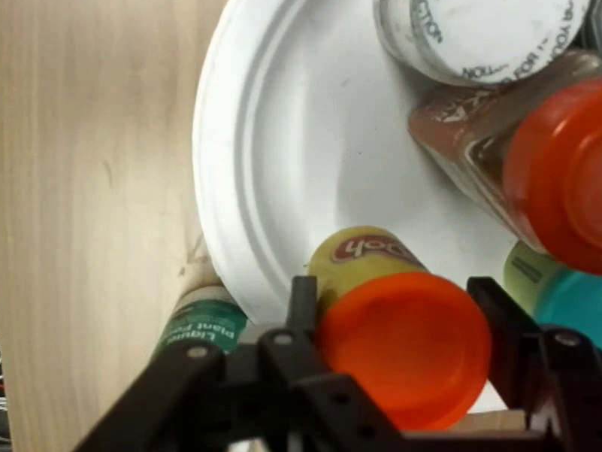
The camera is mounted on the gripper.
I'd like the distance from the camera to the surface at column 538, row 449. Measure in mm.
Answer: Approximately 93 millimetres
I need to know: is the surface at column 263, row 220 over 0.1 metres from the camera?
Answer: Yes
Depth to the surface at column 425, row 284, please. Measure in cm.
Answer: Approximately 14.1 centimetres
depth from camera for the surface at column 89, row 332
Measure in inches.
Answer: Approximately 9.7 inches
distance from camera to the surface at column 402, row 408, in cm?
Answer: Approximately 15.1 centimetres
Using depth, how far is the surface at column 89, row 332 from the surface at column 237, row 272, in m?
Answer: Approximately 0.082 metres
